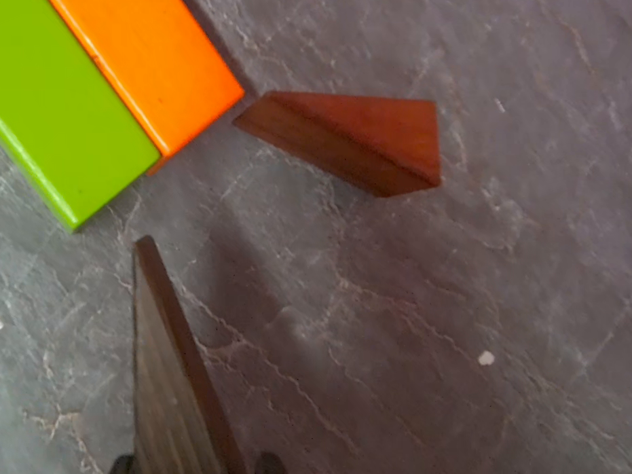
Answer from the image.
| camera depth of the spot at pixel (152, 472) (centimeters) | 8 |
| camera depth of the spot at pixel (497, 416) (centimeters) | 21 |
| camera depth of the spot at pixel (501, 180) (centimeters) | 22 |
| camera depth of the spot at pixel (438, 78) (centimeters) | 21 |
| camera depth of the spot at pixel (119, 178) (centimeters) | 11 |
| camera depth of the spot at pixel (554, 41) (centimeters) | 24 |
